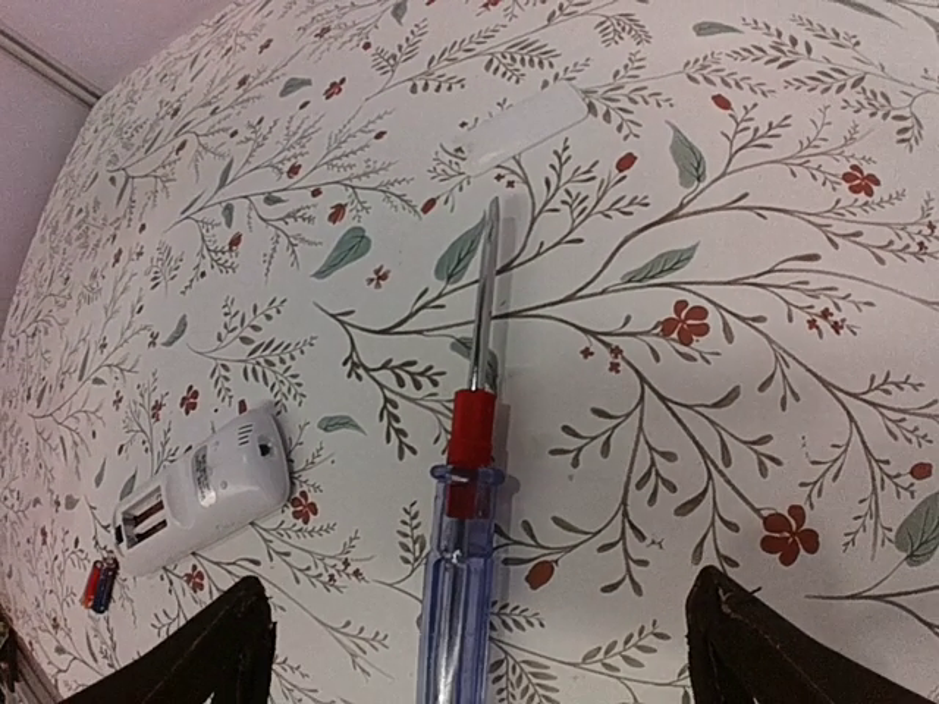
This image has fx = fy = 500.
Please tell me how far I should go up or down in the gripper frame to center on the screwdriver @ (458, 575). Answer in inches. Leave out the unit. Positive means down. 1.4
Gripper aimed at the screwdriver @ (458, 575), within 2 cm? No.
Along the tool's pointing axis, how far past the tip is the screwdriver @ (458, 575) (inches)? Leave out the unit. 1.5
